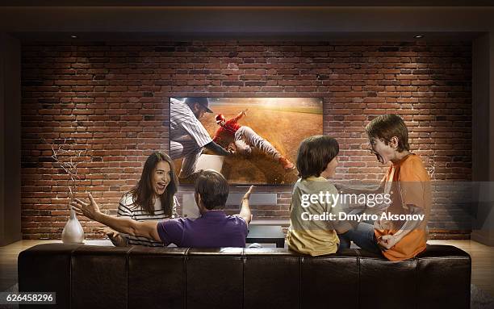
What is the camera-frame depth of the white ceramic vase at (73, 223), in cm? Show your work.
Edges: (72, 207), (72, 243)
True size across the line of sight ≈ 30.8 cm
Size in pixels = 243 − 207 = 36 px
Focal length ≈ 500 px
Distance = focal length × true size ÷ size in pixels = 500 × 30.8 ÷ 36 = 427.8 cm
